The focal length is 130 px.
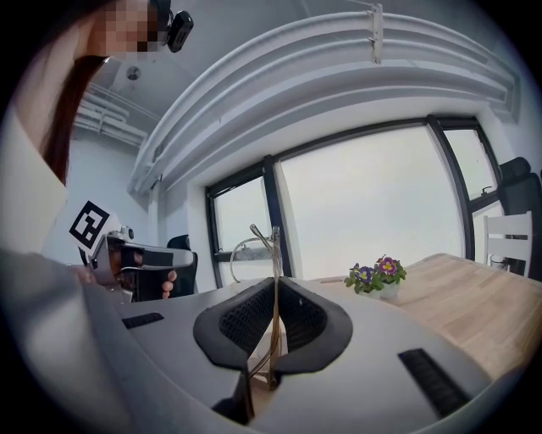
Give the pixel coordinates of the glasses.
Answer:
(273, 250)

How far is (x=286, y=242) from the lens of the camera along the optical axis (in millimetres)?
1034

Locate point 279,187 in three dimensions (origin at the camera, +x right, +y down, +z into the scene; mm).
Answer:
(40, -255, 1156)

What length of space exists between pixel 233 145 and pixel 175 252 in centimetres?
112.5

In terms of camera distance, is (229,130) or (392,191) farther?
(229,130)

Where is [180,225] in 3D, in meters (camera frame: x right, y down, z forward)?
(-1.123, 0.114, 1.311)

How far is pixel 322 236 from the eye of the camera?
1.015m

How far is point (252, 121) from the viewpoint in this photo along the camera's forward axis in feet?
3.100

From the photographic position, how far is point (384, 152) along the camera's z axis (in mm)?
808

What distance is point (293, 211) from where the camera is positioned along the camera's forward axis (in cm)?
113.0

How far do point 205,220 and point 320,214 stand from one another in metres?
1.283

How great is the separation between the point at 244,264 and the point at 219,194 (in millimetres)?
861

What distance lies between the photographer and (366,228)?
867 mm

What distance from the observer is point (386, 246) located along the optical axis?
0.789 m

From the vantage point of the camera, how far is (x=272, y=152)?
3.671ft

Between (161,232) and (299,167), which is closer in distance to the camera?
(299,167)

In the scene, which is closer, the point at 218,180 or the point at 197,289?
the point at 197,289

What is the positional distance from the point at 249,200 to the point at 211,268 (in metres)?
0.912
